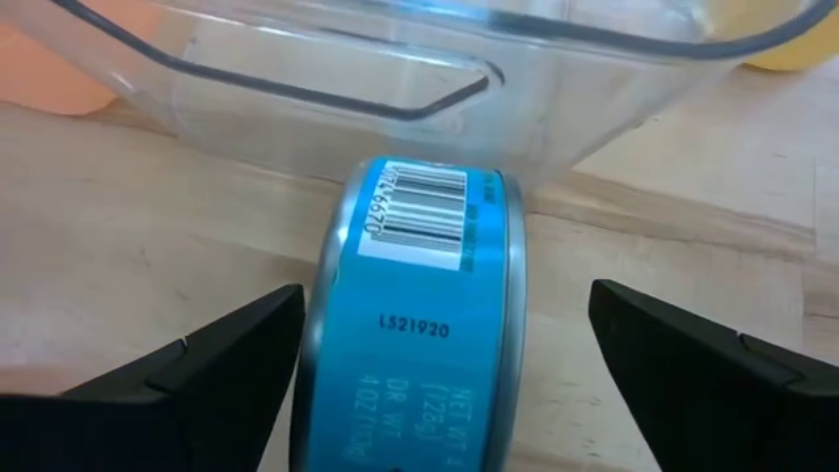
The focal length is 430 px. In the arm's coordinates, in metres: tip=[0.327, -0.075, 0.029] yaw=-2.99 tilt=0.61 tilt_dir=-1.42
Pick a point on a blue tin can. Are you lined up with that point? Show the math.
Blue tin can: pixel (420, 315)
Going straight down, the gripper lands at: (457, 305)
Offset right in the picture ≈ -0.010 m
Offset up in the picture ≈ -0.005 m
Picture right, in the arm's axes = (cos(yaw), sin(yaw)) = (cos(-2.99), sin(-2.99)) = (-0.989, -0.151)
Picture up, in the arm's axes = (-sin(yaw), cos(yaw)) = (0.151, -0.989)
Move = offset right · picture right + offset up · picture up = -0.010 · (-0.989, -0.151) + (-0.005) · (0.151, -0.989) = (0.009, 0.006) m
Goal = tip + move = (0.327, -0.075) + (0.009, 0.006) = (0.336, -0.069) m
Length of the move = √(0.009² + 0.006²) = 0.011 m
Lined up (within 0.02 m)? 0.011 < 0.02, so yes
